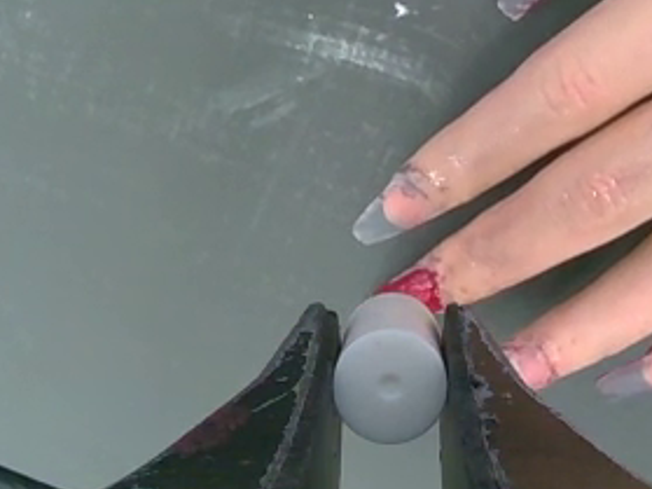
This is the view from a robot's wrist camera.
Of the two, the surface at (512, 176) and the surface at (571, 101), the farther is the surface at (512, 176).
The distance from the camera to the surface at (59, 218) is 206mm.
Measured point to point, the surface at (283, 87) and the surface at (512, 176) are 50mm apart.
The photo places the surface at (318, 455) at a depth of 90mm.
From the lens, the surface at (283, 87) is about 188mm away.
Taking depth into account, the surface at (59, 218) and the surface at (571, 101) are 115mm apart.
